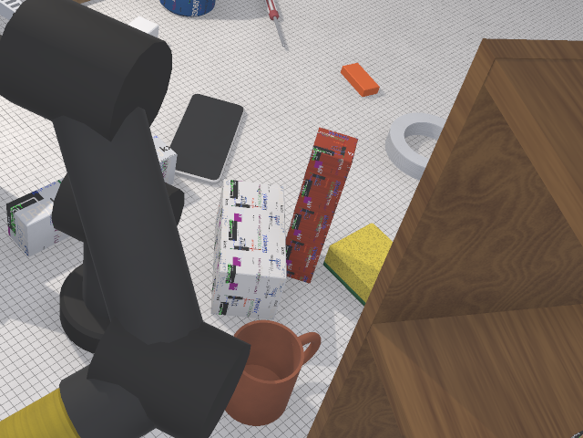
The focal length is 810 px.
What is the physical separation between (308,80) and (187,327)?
69.0cm

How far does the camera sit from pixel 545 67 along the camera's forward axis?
417 mm

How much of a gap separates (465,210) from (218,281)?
37.5 centimetres

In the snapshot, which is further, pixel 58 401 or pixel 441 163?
pixel 58 401

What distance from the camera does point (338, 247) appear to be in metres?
0.921

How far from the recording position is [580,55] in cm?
43.1

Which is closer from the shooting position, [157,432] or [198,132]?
[157,432]

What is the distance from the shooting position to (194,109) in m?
1.072

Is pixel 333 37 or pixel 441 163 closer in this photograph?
pixel 441 163

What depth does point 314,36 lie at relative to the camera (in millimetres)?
1256

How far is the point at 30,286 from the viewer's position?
33.21 inches

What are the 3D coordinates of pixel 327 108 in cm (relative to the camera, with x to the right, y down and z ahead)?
(5.1, -15.6, 114.3)

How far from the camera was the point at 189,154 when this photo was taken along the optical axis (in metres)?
1.012

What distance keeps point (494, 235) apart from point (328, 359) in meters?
0.363

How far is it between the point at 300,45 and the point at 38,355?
0.649 metres

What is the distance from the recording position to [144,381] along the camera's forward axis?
0.538m

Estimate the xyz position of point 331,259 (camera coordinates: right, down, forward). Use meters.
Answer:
(0.045, 0.046, 0.926)
